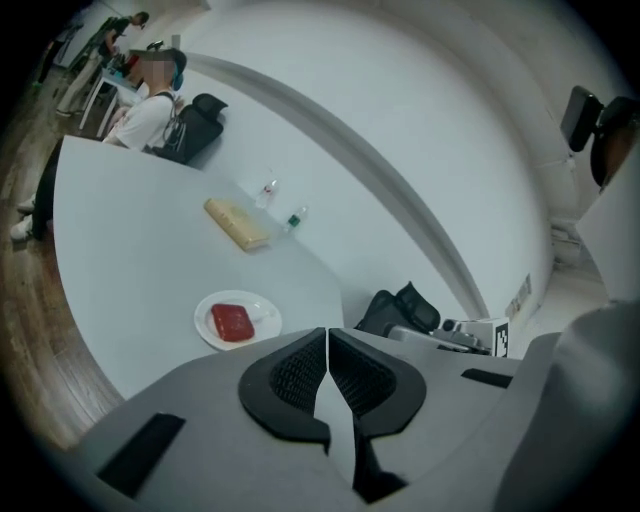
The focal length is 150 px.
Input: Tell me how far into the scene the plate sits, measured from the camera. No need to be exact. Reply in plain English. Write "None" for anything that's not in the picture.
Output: Somewhere near 0.29 m.
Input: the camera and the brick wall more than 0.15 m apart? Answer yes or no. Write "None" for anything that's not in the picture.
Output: None
